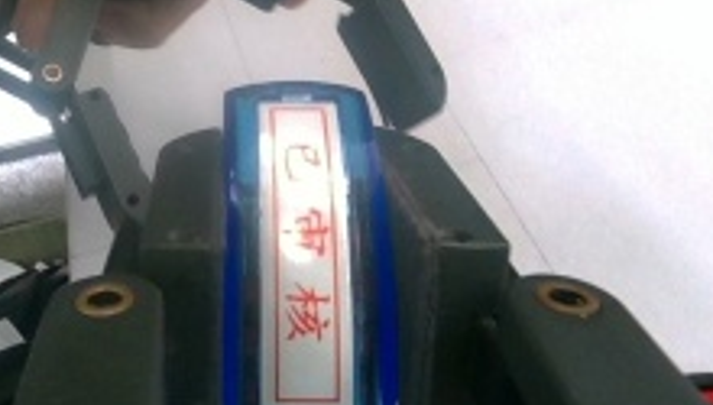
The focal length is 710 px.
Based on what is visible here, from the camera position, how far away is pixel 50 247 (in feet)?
3.806

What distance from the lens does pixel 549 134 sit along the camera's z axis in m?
0.362

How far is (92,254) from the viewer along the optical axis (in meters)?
0.312

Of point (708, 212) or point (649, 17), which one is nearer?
point (708, 212)

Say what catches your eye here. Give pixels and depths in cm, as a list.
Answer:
- stamp (299, 247): 7.9 cm

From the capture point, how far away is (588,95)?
1.247 ft

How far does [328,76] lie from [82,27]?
0.756 feet

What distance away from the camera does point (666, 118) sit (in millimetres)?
370

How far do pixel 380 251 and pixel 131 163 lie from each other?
0.361 feet

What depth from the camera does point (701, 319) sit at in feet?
0.987

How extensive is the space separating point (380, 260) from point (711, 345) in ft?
0.827

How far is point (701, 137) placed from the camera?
36.2 centimetres

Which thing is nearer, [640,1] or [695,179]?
[695,179]

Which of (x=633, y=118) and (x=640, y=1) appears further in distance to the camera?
(x=640, y=1)

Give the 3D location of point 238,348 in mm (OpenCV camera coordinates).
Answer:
(-13, 16, 76)

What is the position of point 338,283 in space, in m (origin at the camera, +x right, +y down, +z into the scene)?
(-0.002, 0.009, 0.079)

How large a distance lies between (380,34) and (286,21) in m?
0.226

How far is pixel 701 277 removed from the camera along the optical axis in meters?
0.313
